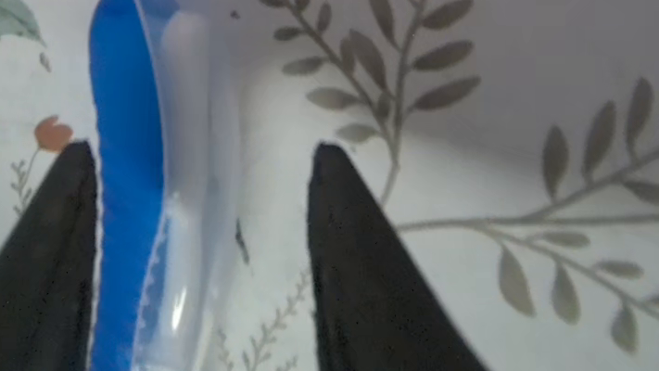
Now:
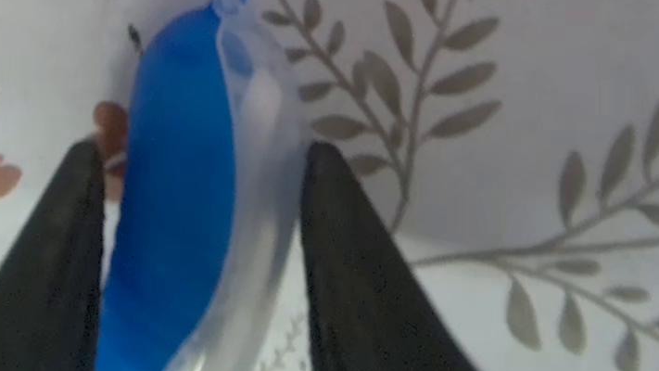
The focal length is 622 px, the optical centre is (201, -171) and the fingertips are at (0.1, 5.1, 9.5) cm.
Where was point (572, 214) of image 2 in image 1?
[557, 187]
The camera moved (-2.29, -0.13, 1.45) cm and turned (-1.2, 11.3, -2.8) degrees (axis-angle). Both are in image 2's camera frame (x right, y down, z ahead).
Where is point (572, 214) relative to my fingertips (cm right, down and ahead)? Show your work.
Match in image 1: (557, 187)
Lens distortion: small
With the camera's turn undone = (557, 187) rotated by (1.2, -11.3, 2.8) degrees = (391, 154)
Parallax in x = 391 - 572 = -181 px
Pixels from centre = 391 - 201 = 190 px
Depth = (focal length · move right - pixels from centre · move ahead) / parallax = (622 · (-2.29) - 190 · 1.45) / (-181) = (-1424.38 - 275.5) / (-181) = -1699.88 / (-181) = 9.4 cm
Right of the camera ≈ 5.6 cm
Down from the camera ≈ 5.4 cm
Offset = (right, down, depth) - fingertips = (5.6, 5.4, 9.4) - (0.1, 5.1, 9.5) = (5.5, 0.3, -0.1) cm
Between the fingers? no
